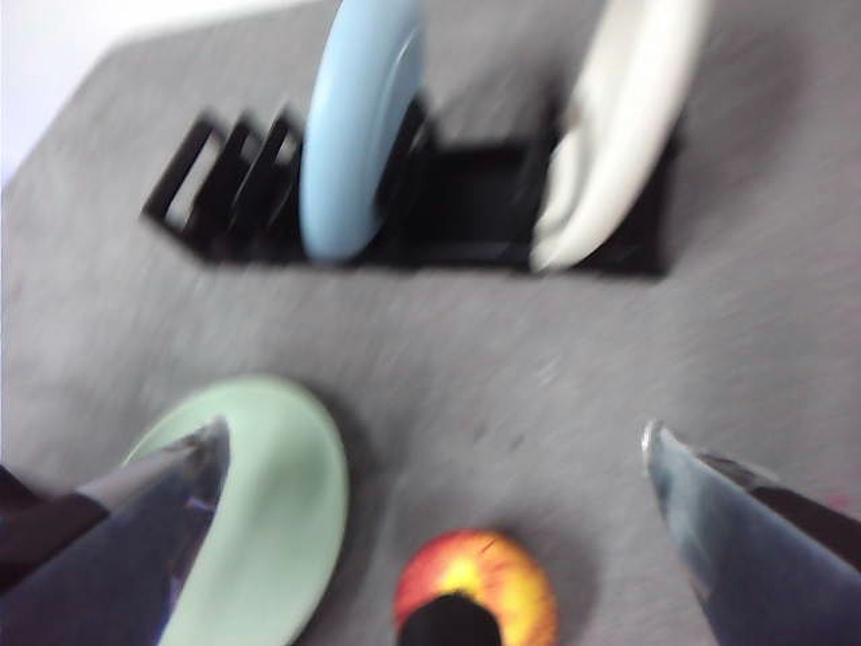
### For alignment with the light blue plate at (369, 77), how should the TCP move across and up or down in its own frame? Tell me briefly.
Go 38 millimeters left and 76 millimeters up.

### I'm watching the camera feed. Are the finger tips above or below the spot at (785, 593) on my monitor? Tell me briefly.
In the shot, the finger tips are above the spot at (785, 593).

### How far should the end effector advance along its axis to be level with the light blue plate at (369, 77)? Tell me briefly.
236 millimeters more.

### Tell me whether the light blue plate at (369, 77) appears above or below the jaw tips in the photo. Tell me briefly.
The light blue plate at (369, 77) appears above the jaw tips in the photo.

